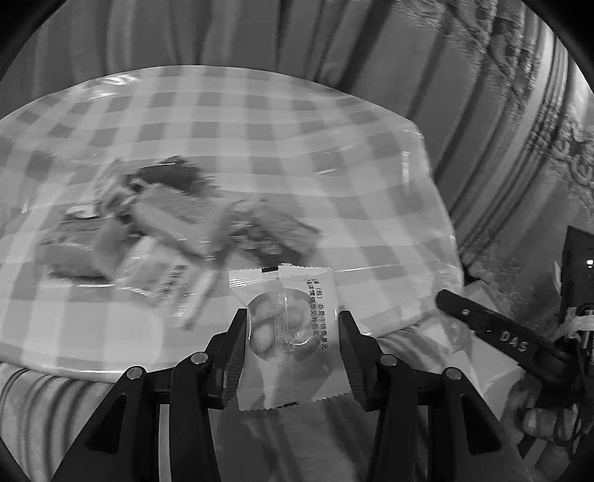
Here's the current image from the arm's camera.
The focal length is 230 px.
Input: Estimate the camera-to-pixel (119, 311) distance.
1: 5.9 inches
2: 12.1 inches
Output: 1: 5.9 inches
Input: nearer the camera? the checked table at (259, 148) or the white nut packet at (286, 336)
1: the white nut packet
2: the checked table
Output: 1: the white nut packet
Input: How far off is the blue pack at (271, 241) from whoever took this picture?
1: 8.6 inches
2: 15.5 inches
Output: 1: 8.6 inches
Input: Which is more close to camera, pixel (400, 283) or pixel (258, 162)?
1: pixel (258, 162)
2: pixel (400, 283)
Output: 2: pixel (400, 283)
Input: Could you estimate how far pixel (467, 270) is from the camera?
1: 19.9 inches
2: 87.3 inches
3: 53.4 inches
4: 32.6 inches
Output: 3: 53.4 inches
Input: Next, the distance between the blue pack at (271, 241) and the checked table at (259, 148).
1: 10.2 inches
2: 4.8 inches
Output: 1: 10.2 inches
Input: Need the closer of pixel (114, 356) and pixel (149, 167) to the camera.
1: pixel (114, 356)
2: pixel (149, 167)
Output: 1: pixel (114, 356)
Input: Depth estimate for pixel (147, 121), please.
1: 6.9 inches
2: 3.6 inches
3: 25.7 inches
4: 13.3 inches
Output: 4: 13.3 inches
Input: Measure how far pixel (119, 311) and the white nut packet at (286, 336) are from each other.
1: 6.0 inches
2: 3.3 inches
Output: 1: 6.0 inches
